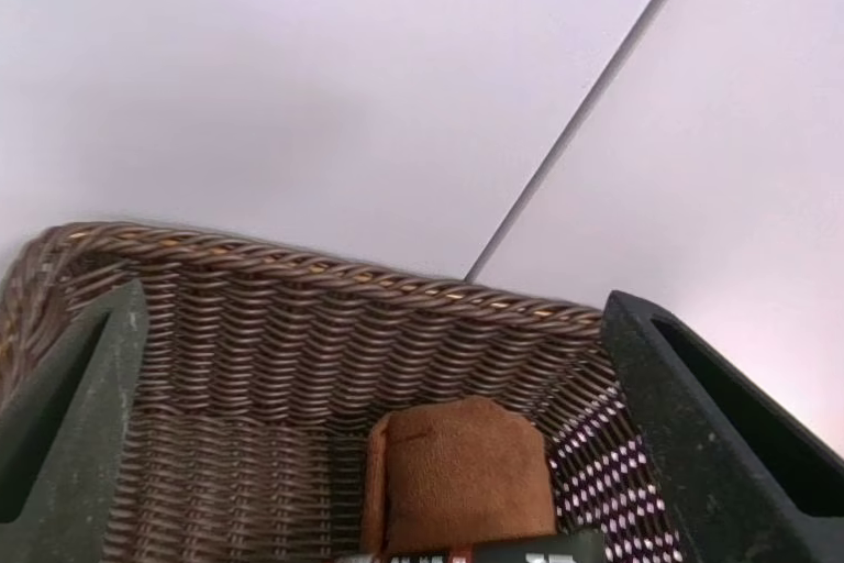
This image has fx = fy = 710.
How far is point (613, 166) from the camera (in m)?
0.253
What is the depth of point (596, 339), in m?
0.318
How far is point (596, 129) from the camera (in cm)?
23.9
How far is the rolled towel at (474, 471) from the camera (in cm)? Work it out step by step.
Physical span ≈ 8.0 cm
Endpoints: (366, 485), (547, 462)
Span in the image = √((547 - 366)² + (485 - 462)²) = 182 px
Distance = focal length × physical span / span in the image = 710 × 8.0 / 182 = 31.2 cm
